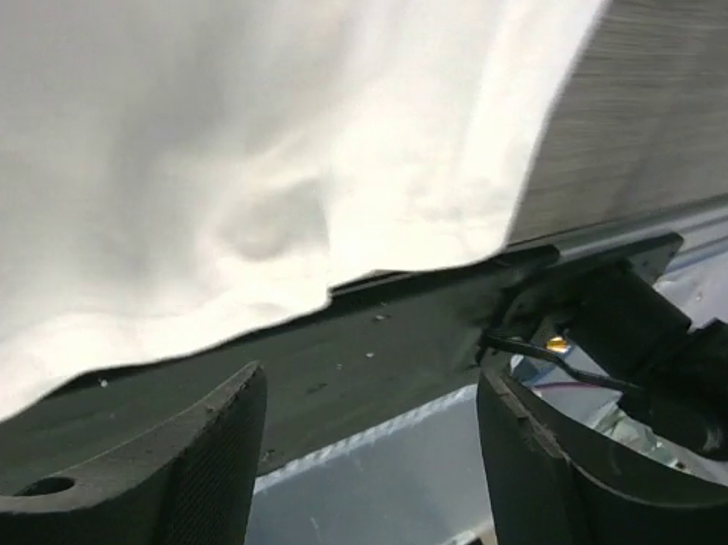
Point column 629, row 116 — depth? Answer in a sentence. Seen from the camera, point column 629, row 116 lies at a depth of 11.5 inches.
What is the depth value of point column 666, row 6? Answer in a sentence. Relative to the camera, point column 666, row 6 sits at a depth of 9.9 inches.
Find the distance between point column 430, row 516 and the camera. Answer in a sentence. From where the picture was taken, point column 430, row 516 is about 22.6 inches away.
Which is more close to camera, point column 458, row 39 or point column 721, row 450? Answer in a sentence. Of the two, point column 458, row 39 and point column 721, row 450, the one nearest the camera is point column 458, row 39.
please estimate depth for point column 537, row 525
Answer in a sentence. The distance between the lens and point column 537, row 525 is 3.7 inches.
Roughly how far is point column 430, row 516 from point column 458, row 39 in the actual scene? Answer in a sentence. Measured in 3D, the distance from point column 430, row 516 to point column 458, row 39 is 19.6 inches.
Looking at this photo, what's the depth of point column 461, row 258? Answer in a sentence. In this image, the depth of point column 461, row 258 is roughly 10.9 inches.
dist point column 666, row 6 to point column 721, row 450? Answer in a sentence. Measured in 3D, the distance from point column 666, row 6 to point column 721, row 450 is 9.1 inches.
